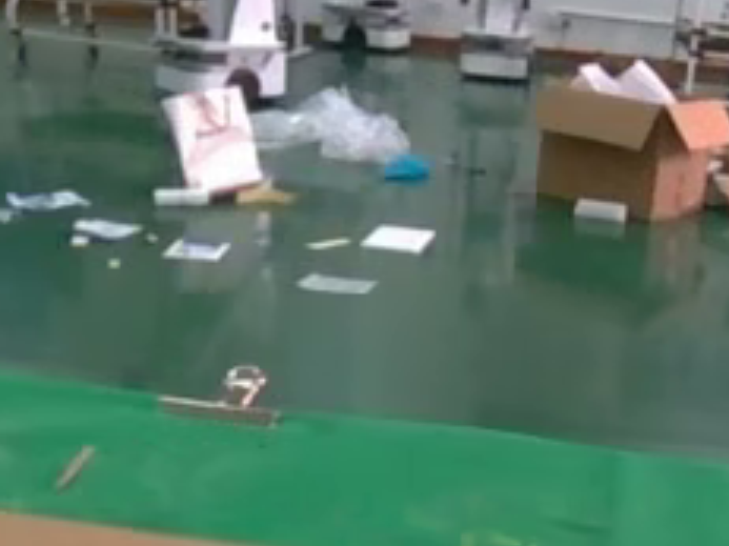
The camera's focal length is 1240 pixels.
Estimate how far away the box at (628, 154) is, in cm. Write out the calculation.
True span ≈ 56.2 cm
Opposite edges: (542, 145), (708, 163)
Span in the image = √((708 − 542)² + (163 − 145)²) = 167 px
Distance from the camera = focal length × true span / span in the image = 1240 × 56.2 / 167 = 417.3 cm
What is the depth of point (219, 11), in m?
4.759
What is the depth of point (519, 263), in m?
3.605
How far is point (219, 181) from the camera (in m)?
3.902
